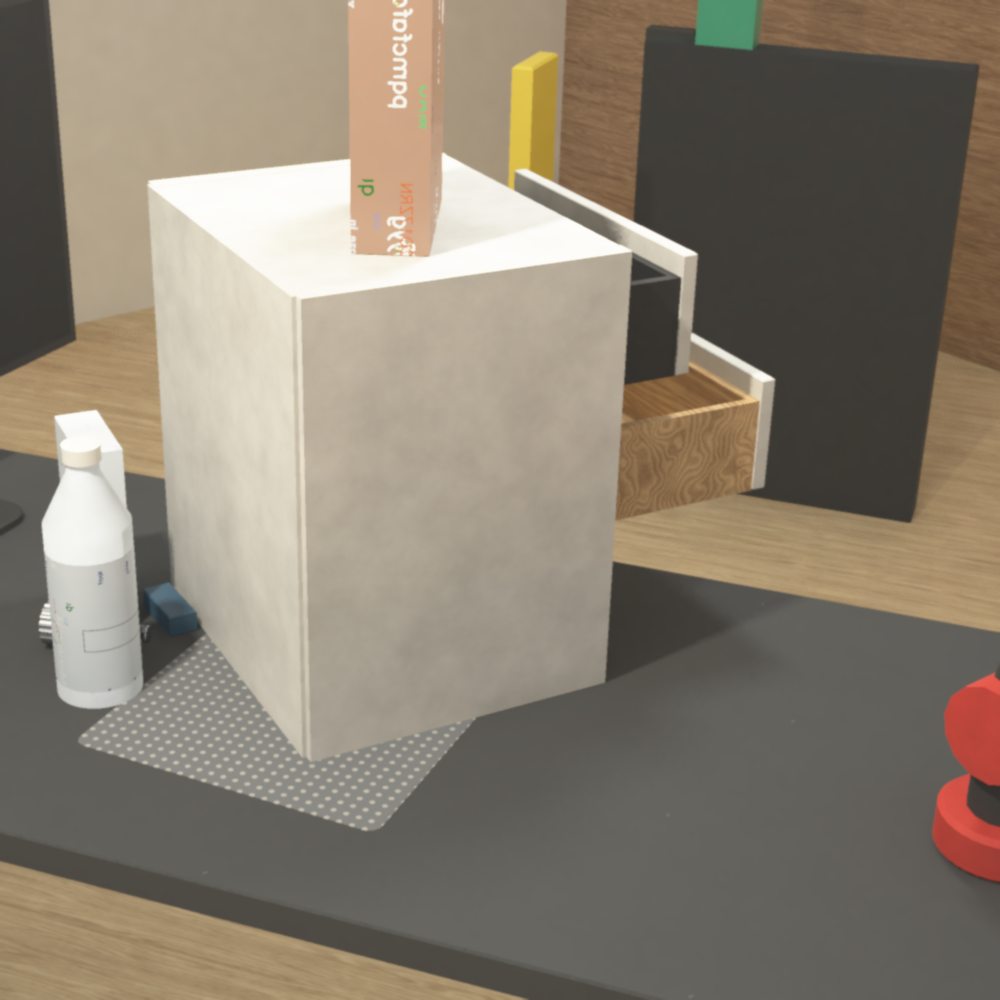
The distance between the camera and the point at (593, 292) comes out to 130 cm.
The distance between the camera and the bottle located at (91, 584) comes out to 136 cm.
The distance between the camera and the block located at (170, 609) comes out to 152 cm.
